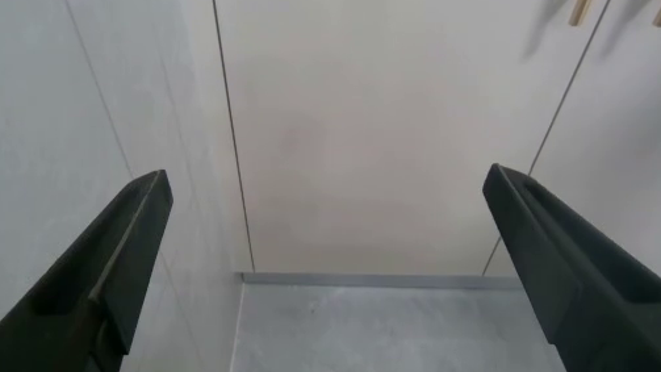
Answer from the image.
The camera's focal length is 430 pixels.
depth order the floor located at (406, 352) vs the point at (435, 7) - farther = the floor located at (406, 352)
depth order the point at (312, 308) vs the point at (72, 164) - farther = the point at (312, 308)
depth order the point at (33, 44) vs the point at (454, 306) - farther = the point at (454, 306)
